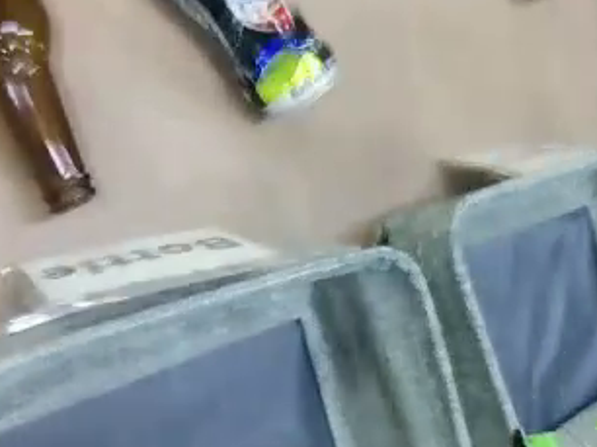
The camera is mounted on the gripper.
From where the picture was taken, the spot at 86,416 is about 33.8 centimetres away.
The camera sees the spot at 590,303 at a depth of 57.6 centimetres.
The Bottle basket @ 402,412 lies at a distance from the spot at 196,221 of about 16.0 centimetres.
In camera coordinates, the Bottle basket @ 402,412 has a depth of 39.0 centimetres.
The camera sees the spot at 350,241 at a depth of 45.3 centimetres.
